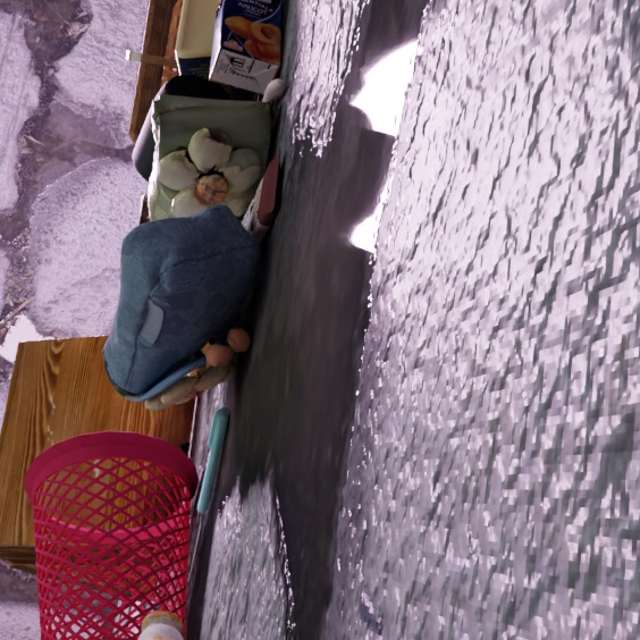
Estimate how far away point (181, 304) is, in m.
0.831
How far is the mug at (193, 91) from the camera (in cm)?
105.9
